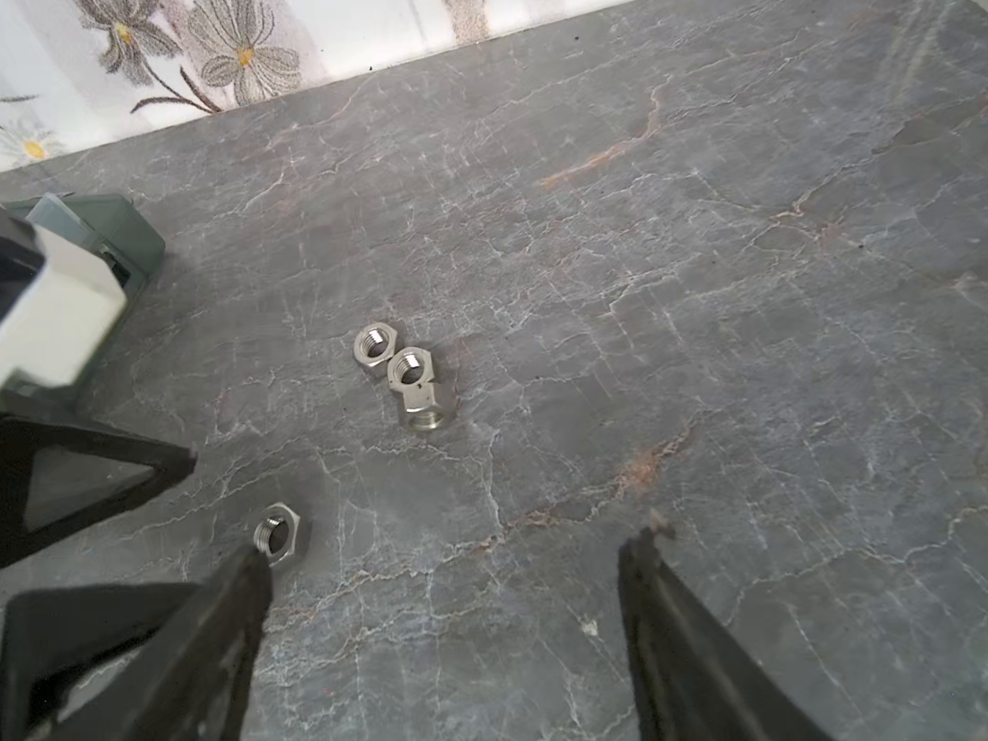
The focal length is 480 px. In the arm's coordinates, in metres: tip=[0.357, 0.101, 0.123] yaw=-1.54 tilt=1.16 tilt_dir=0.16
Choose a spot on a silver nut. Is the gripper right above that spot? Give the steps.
Silver nut: pixel (278, 537)
Spot straight below the gripper: (521, 644)
Error right in the image ≈ -0.109 m
Error up in the image ≈ 0.041 m
Image right, in the arm's axes = (cos(yaw), sin(yaw)) = (cos(-1.54), sin(-1.54)) = (0.031, -1.000)
Image up, in the arm's axes = (-sin(yaw), cos(yaw)) = (1.000, 0.031)
Move = error right · image right + error up · image up = -0.109 · (0.031, -1.000) + 0.041 · (1.000, 0.031) = (0.038, 0.110) m
Goal = tip + move = (0.357, 0.101) + (0.038, 0.110) = (0.395, 0.211) m
Length of the move = √(0.038² + 0.110²) = 0.116 m
Lined up (within 0.02 m)? 0.116 ≥ 0.02, so no
